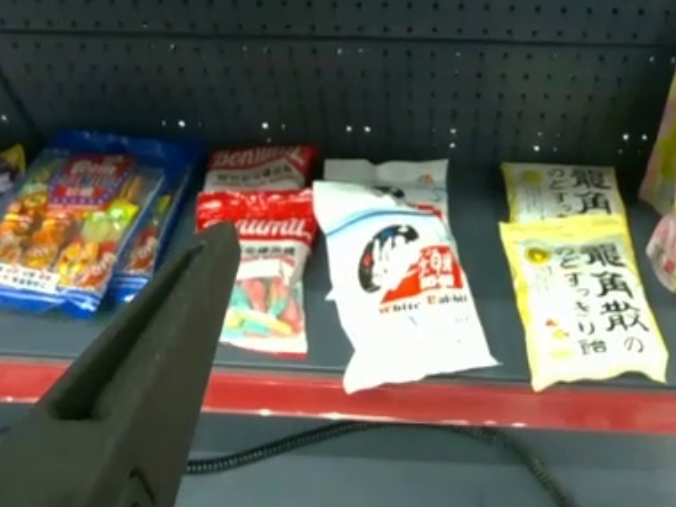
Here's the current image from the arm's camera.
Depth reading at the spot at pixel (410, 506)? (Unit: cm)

Approximately 74.6 centimeters.

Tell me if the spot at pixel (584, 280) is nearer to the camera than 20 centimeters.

No.

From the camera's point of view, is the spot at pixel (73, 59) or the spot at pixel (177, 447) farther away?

The spot at pixel (73, 59).

